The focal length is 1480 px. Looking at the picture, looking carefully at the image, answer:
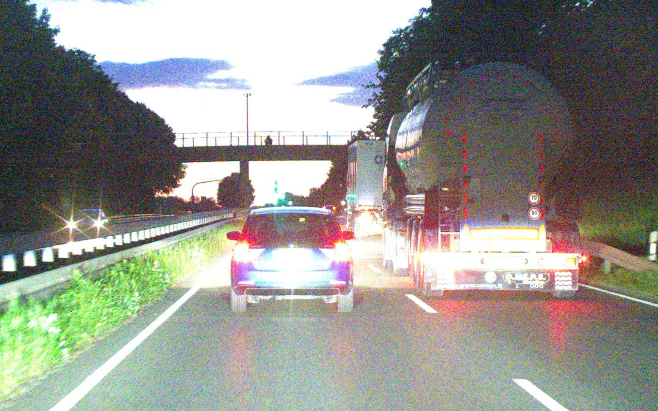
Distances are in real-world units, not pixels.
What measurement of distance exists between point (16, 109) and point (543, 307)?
1912 inches

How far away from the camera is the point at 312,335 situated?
659 inches

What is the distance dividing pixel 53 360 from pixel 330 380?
2459 mm

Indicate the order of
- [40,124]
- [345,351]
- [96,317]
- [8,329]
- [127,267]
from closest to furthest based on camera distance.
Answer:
[8,329] → [345,351] → [96,317] → [127,267] → [40,124]

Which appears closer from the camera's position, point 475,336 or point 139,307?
point 475,336

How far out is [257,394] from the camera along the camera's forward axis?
38.2 feet

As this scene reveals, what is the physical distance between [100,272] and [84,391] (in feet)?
28.6

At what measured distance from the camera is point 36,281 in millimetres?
16186

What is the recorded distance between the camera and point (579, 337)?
16844 mm

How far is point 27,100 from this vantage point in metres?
67.3

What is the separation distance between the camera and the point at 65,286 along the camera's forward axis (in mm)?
16957

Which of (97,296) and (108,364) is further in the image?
(97,296)

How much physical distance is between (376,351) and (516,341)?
6.59 feet

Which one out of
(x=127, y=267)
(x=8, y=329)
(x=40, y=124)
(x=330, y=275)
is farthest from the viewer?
(x=40, y=124)

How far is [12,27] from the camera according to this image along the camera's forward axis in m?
57.8

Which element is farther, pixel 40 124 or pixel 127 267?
pixel 40 124

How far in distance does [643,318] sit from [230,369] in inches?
322

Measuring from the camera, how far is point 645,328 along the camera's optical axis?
59.7 feet

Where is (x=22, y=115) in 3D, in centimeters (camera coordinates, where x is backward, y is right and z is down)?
(-6981, -1450, -426)

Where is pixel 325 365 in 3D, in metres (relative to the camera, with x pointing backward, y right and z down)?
(-13.90, -0.03, 1.49)

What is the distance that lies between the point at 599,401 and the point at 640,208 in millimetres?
33940

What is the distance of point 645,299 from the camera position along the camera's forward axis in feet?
77.1

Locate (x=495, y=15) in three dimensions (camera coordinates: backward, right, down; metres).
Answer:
(-59.94, 6.73, -7.63)
